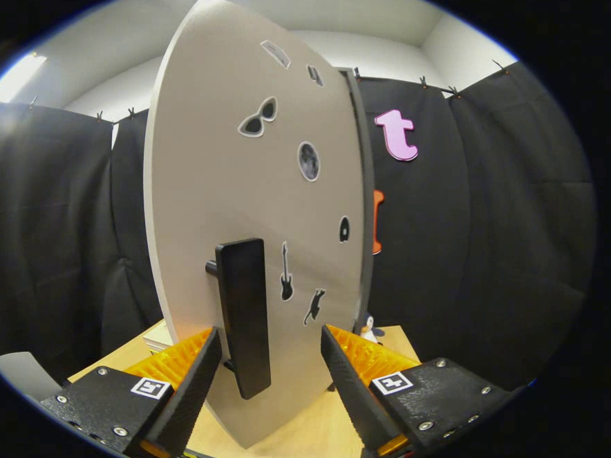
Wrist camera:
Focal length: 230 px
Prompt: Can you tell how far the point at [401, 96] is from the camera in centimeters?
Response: Looks like 73.0cm.

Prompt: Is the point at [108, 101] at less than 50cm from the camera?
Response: No.

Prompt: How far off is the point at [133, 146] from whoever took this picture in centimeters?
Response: Approximately 84.7cm.

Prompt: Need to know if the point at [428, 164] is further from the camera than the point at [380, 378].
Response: Yes.

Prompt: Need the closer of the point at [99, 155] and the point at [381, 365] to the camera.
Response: The point at [381, 365] is nearer.

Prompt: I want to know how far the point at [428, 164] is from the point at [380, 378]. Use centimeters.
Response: roughly 88.9cm

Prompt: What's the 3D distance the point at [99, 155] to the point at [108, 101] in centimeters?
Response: Looks like 101.4cm.

